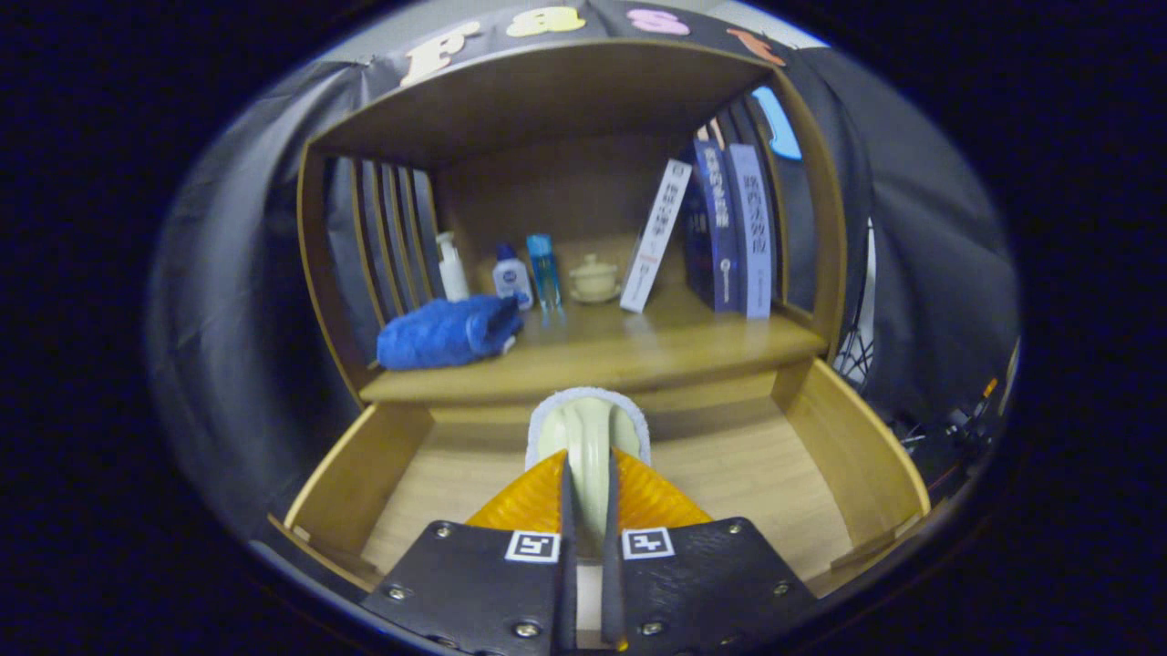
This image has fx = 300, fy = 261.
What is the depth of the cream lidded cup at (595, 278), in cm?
48.1
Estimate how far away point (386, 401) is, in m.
0.296
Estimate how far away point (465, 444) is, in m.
0.348
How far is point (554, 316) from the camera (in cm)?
45.0
